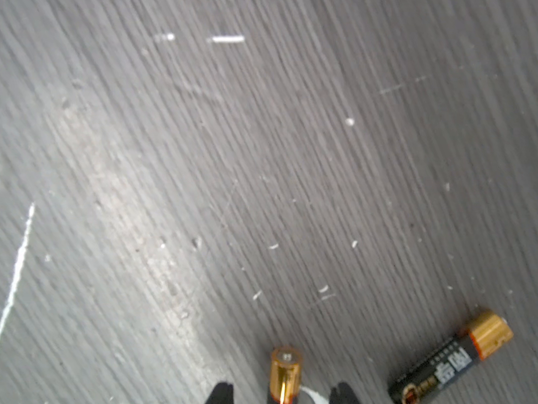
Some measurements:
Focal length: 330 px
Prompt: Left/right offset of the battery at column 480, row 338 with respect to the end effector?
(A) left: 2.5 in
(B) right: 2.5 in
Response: B

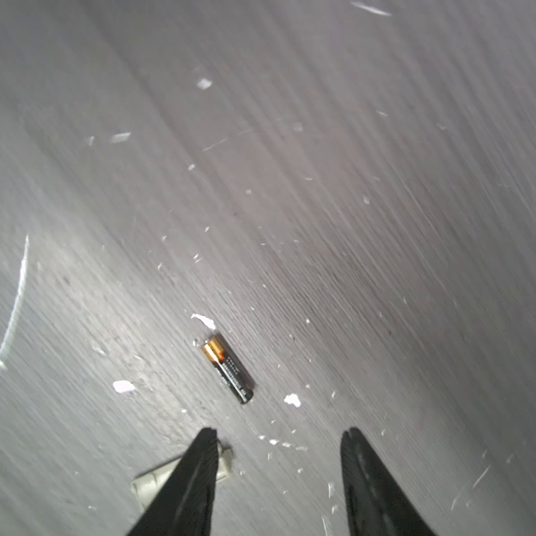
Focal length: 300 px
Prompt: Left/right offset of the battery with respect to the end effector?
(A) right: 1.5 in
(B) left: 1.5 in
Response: B

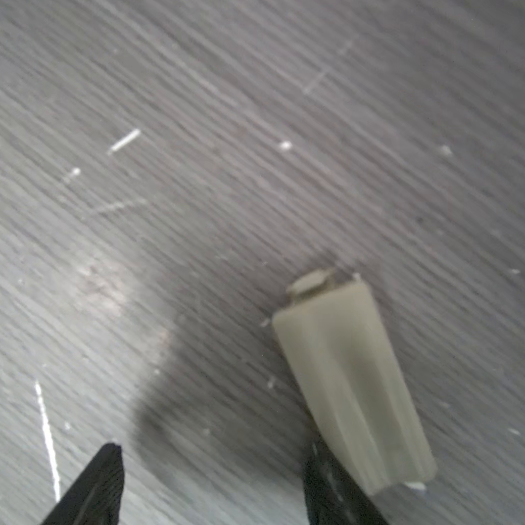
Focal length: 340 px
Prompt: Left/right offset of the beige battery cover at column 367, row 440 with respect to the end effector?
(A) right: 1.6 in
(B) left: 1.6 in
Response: A

